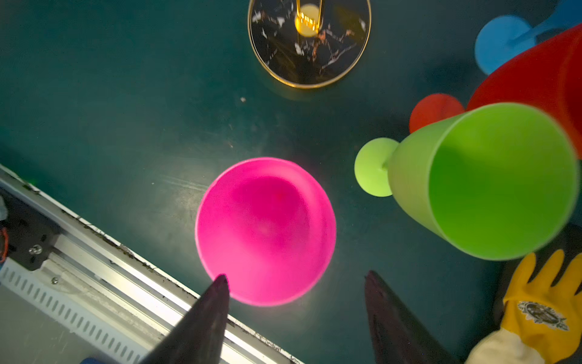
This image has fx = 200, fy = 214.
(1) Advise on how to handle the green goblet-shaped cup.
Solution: Grip it gently around the cup or stem so that its thin-looking walls aren't squeezed out of shape.
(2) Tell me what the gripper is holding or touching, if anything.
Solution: The gripper doesn't appear to be holding anything; there is nothing gripped between its fingers.
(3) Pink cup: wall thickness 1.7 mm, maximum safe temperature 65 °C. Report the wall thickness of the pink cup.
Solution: The pink cup's wall thickness is given as 1.7 mm.
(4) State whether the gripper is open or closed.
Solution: The gripper is open, with a wide gap between its two dark fingers.
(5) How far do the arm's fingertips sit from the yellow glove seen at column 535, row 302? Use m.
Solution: Approximately 0.360 m.
